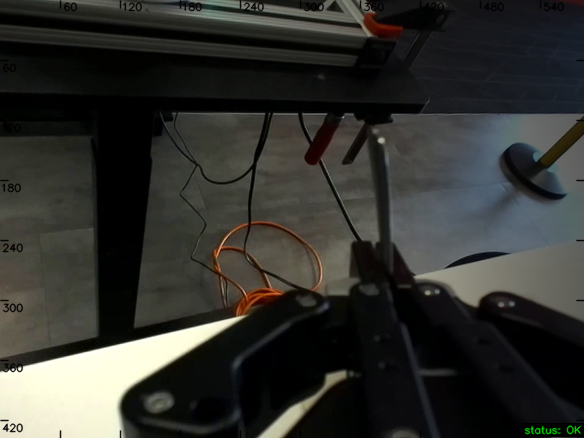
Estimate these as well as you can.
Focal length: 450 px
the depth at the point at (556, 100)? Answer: 269 centimeters
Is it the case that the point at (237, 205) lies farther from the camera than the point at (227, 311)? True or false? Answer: True
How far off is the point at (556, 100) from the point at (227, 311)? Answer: 253 centimeters
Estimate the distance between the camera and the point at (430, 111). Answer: 215 centimeters
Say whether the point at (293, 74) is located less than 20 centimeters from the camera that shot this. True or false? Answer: False
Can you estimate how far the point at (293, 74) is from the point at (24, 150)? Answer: 116 centimeters
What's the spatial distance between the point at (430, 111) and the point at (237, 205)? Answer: 122 centimeters
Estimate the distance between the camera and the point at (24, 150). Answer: 129 centimeters
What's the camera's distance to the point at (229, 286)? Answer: 122 centimeters
